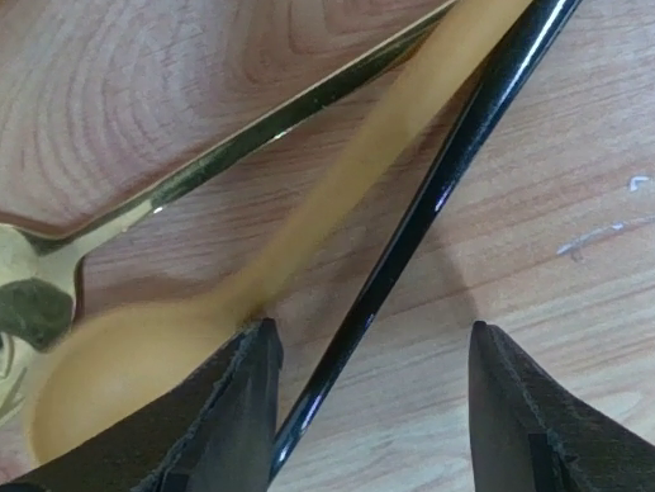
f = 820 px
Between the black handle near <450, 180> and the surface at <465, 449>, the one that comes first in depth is the black handle near <450, 180>.
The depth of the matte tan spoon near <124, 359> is 0.148 metres.
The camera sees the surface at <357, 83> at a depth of 0.137 metres.
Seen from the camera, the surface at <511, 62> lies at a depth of 0.133 metres.
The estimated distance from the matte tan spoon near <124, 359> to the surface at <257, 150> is 0.044 metres.
